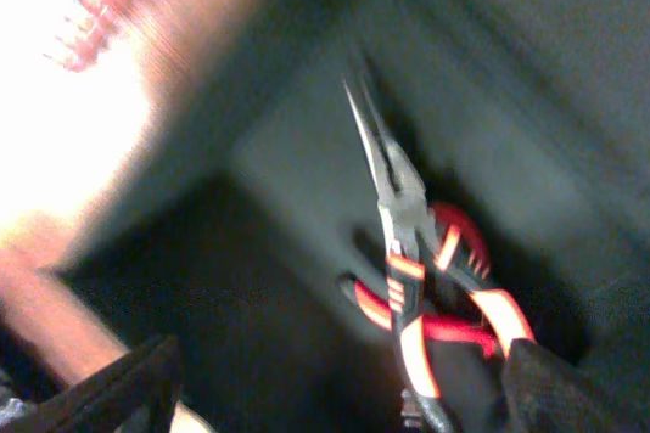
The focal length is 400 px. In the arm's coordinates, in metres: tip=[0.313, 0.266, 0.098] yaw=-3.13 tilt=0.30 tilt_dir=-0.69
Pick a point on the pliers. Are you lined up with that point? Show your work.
Pliers: pixel (422, 251)
Going straight down, the gripper lands at: (386, 249)
Error right in the image: about 0.015 m
Error up in the image: about 0.001 m
Image right, in the arm's axes = (cos(yaw), sin(yaw)) = (cos(-3.13), sin(-3.13)) = (-1.000, -0.012)
Image up, in the arm's axes = (-sin(yaw), cos(yaw)) = (0.012, -1.000)
Move = error right * image right + error up * image up = 0.015 * (-1.000, -0.012) + 0.001 * (0.012, -1.000) = (-0.015, -0.001) m
Target = tip + move = (0.313, 0.266) + (-0.015, -0.001) = (0.298, 0.265) m
Distance to move = sqrt((-0.015)^2 + (-0.001)^2) = 0.015 m
Lined up (within 0.02 m)? 0.015 < 0.02, so yes
